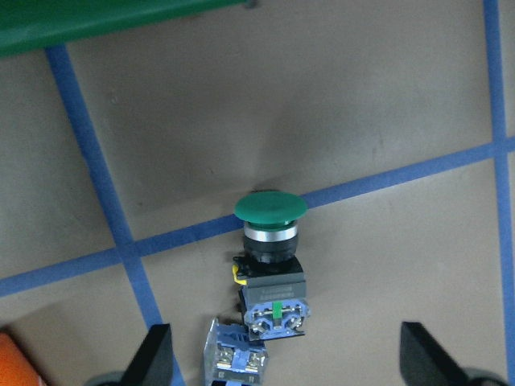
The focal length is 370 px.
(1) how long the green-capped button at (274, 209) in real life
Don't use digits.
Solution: thirty-seven millimetres
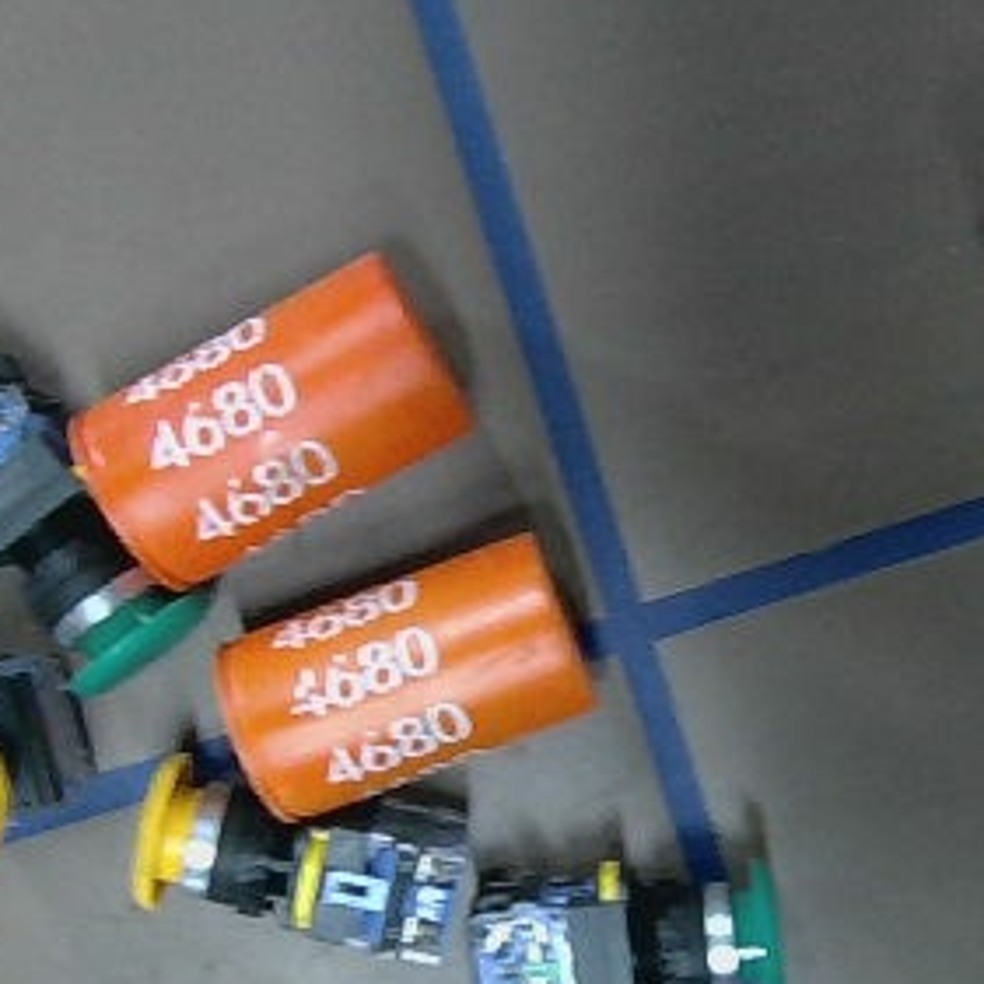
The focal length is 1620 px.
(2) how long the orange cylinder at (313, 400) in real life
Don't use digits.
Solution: eighty-one millimetres
